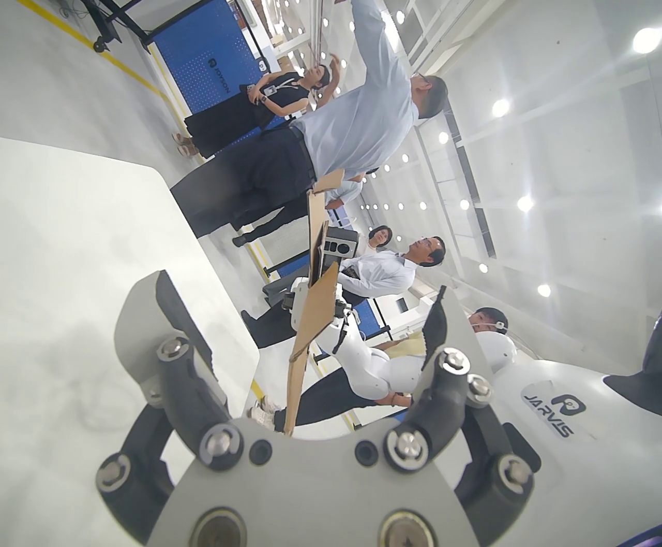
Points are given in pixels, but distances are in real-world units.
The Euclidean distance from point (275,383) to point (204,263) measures 179 cm.
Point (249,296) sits 252 cm from the camera.
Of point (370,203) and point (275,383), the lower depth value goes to point (275,383).
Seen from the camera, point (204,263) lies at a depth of 67 cm.
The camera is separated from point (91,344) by 30 cm.
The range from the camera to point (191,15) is 242 cm.
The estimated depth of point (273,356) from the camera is 243 cm.
